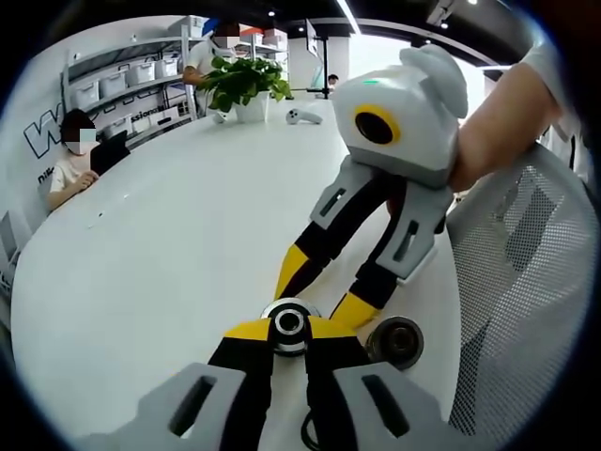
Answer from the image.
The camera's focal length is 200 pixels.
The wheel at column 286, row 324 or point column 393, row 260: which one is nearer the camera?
Point column 393, row 260
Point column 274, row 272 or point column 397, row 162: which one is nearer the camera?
Point column 397, row 162
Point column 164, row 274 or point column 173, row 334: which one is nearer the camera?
Point column 173, row 334
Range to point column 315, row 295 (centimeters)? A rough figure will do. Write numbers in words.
Sixteen centimetres
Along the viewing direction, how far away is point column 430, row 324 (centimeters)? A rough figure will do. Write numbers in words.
Thirteen centimetres
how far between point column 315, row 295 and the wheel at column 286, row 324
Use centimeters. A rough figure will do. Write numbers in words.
Four centimetres
